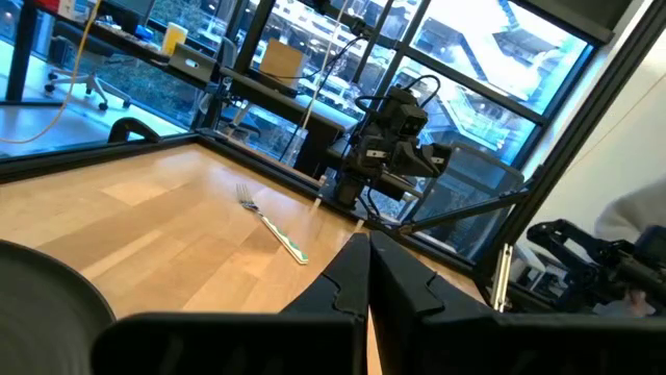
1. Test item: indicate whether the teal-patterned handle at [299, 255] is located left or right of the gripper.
left
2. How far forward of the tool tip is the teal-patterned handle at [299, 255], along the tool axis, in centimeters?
~34.9 centimeters
